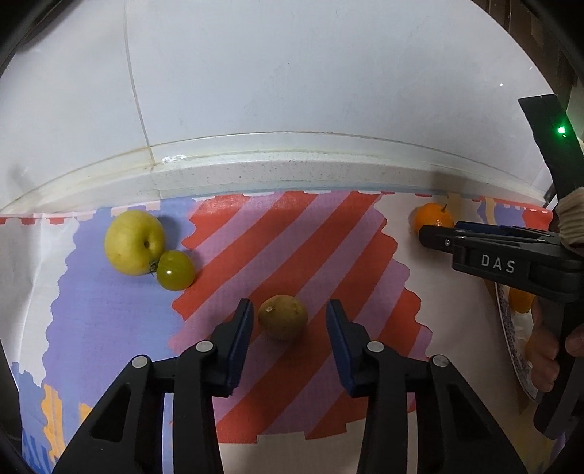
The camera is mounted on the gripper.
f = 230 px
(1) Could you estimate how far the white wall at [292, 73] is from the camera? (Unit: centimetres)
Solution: 12.6
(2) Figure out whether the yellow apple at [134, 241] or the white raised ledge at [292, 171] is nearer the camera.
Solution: yellow apple
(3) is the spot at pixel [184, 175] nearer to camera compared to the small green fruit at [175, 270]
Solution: nope
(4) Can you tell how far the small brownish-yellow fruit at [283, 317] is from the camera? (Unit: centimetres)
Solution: 11.9
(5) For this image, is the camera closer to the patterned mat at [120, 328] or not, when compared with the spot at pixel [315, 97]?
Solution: yep
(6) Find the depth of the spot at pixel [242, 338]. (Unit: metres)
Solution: 0.091
